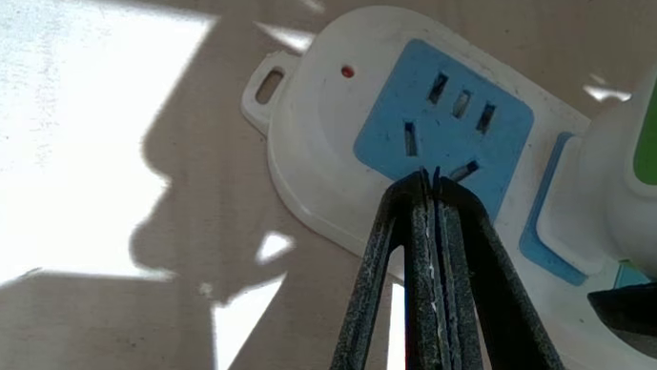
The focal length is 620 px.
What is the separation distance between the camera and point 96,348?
145 mm

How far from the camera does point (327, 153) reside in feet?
0.454

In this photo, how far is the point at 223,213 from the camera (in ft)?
0.523

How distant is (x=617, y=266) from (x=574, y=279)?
12 millimetres

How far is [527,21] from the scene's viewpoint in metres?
0.196

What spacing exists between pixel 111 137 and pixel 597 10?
155 millimetres

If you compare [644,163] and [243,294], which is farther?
[243,294]

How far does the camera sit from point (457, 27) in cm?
19.0

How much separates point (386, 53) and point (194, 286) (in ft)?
0.235

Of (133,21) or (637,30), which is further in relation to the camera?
(637,30)

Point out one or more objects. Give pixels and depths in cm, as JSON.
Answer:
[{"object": "power strip", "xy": [382, 146], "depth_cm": 13.8}]

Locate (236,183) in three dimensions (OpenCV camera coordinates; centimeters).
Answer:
(-2.3, 0.0, 16.2)

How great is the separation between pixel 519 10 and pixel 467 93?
6.9 centimetres

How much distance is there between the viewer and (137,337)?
0.147 m

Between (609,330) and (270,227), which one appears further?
(270,227)

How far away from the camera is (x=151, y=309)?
14.9cm

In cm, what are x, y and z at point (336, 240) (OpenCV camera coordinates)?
(0.2, 1.4, 15.5)

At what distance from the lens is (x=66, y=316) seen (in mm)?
145
